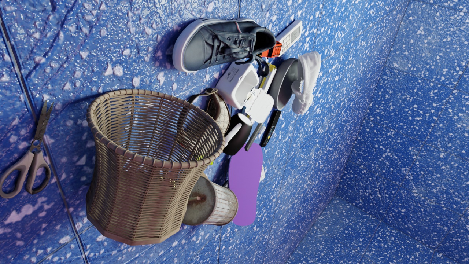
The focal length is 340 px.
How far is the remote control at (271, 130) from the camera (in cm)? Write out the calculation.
Edges: (277, 110), (262, 147)
Real span parallel to the image plane ≈ 14.8 cm
Apparent span = √((277 − 262)² + (147 − 110)²) = 40 px
Depth = focal length × real span ÷ apparent span = 340 × 14.8 ÷ 40 = 125.8 cm
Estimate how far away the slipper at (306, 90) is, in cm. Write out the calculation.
Edges: (312, 51), (297, 114)
Real span parallel to the image plane ≈ 21.4 cm
Apparent span = √((312 − 297)² + (114 − 51)²) = 65 px
Depth = focal length × real span ÷ apparent span = 340 × 21.4 ÷ 65 = 111.9 cm
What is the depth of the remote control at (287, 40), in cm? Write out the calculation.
Edges: (301, 20), (278, 56)
Real span parallel to the image plane ≈ 13.0 cm
Apparent span = √((301 − 278)² + (56 − 20)²) = 43 px
Depth = focal length × real span ÷ apparent span = 340 × 13.0 ÷ 43 = 102.8 cm
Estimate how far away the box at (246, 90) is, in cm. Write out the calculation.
Edges: (223, 74), (270, 111)
Real span parallel to the image plane ≈ 16.4 cm
Apparent span = √((270 − 223)² + (111 − 74)²) = 60 px
Depth = focal length × real span ÷ apparent span = 340 × 16.4 ÷ 60 = 92.9 cm
